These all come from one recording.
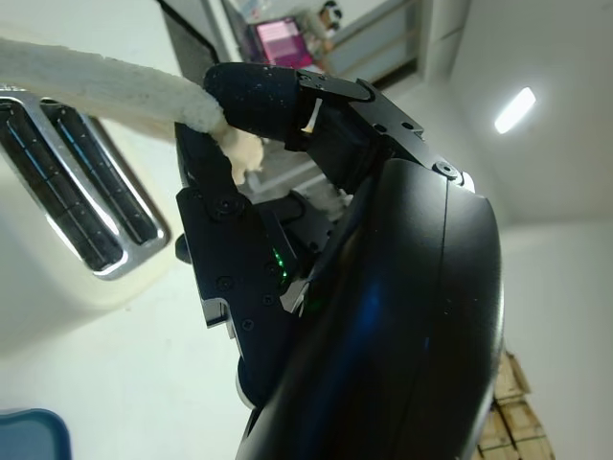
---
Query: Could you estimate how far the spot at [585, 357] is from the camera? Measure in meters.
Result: 2.31 meters
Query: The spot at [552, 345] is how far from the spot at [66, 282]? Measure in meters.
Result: 3.39 meters
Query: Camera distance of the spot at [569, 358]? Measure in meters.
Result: 2.35 meters
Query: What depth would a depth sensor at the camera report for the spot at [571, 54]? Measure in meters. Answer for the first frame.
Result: 2.10 meters
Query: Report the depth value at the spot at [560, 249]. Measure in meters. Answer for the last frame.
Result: 2.63 meters
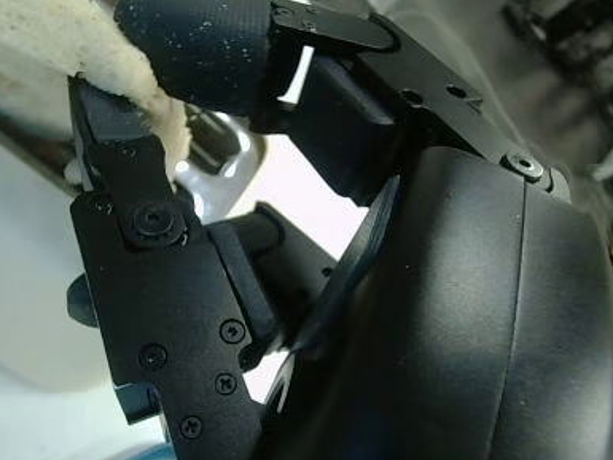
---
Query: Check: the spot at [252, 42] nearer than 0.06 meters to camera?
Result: no
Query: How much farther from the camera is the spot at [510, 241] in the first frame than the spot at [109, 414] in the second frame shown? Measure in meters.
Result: 2.52 meters
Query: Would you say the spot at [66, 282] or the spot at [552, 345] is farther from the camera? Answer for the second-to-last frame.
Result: the spot at [552, 345]
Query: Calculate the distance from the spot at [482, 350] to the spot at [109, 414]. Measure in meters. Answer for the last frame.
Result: 0.29 meters
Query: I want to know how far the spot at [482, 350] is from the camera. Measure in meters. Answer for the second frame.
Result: 0.06 meters
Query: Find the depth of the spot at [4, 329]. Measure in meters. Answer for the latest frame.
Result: 0.22 meters
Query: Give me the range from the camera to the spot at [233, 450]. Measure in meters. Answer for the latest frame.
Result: 0.06 meters
